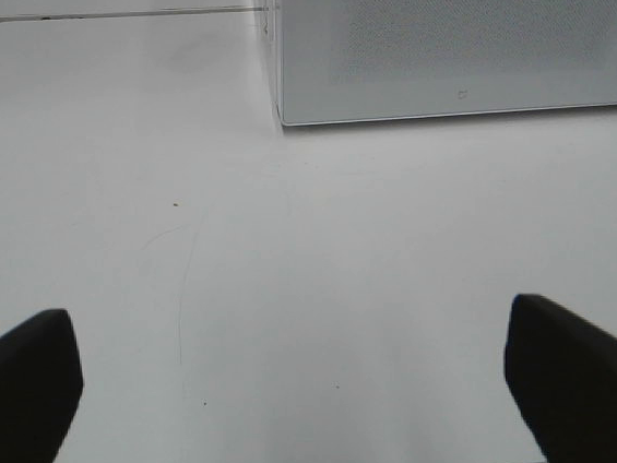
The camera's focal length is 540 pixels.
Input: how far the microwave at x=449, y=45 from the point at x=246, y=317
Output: Approximately 293 mm
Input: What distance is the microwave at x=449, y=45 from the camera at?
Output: Approximately 476 mm
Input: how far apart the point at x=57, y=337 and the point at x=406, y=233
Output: Approximately 377 mm
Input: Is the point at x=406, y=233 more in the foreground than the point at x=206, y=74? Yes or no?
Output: Yes
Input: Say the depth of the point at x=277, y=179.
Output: Approximately 498 mm
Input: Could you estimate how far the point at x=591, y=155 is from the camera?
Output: Approximately 529 mm
